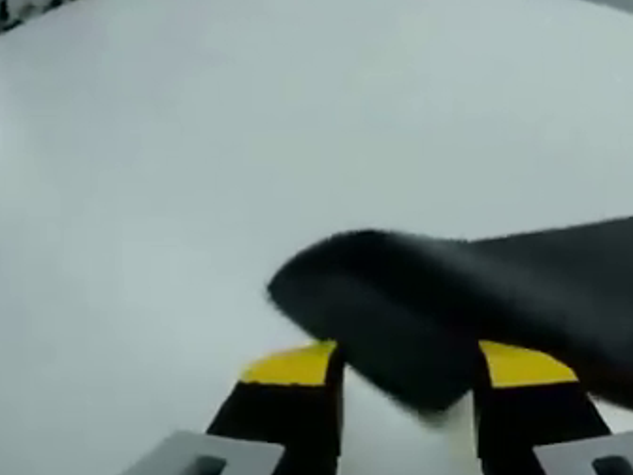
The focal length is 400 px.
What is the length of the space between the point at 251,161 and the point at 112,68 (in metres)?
0.358

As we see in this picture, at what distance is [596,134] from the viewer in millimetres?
255

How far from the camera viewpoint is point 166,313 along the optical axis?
0.588 feet

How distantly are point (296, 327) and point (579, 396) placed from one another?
4.58 inches

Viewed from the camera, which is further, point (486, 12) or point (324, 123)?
point (486, 12)

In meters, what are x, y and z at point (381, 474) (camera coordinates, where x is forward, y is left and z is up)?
(0.119, -0.017, -0.082)

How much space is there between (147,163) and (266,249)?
0.456ft

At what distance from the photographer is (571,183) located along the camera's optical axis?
8.60 inches

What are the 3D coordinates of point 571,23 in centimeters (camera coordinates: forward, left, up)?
(48.9, -41.0, 34.9)

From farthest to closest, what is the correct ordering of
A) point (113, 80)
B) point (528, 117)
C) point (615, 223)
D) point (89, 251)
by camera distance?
point (113, 80), point (528, 117), point (89, 251), point (615, 223)

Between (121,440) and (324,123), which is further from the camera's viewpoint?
(324,123)

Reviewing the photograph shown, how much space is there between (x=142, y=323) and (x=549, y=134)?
30.0 centimetres

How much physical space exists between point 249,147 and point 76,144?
18.2 cm

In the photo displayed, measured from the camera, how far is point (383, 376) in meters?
0.145

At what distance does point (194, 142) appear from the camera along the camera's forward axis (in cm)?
29.5

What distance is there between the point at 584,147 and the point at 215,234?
0.265m

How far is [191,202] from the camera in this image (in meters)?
0.241

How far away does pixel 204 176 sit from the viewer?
26.0 centimetres

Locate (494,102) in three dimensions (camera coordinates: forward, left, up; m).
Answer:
(0.306, -0.152, 0.115)

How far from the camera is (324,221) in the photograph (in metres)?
0.219

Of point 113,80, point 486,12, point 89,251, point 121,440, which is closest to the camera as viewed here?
point 121,440

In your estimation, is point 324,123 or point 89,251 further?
point 324,123

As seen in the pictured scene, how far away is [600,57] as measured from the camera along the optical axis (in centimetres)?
37.4
